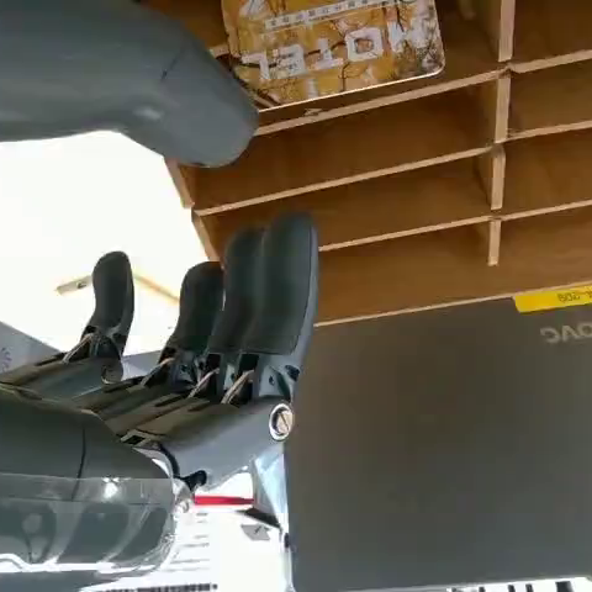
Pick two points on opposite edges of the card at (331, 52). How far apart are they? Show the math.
Actual size ≈ 5.6 cm
Edge pixels: (230, 52), (443, 52)
Apparent size = 443 - 230 = 213 px
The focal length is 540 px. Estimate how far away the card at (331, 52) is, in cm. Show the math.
Depth = focal length × actual size / apparent size = 540 × 5.6 / 213 = 14.2 cm
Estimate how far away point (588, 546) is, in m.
0.236
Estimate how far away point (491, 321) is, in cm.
30.5
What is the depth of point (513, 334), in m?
0.298
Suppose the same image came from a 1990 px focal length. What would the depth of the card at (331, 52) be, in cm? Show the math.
Depth = focal length × actual size / apparent size = 1990 × 5.6 / 213 = 52.3 cm
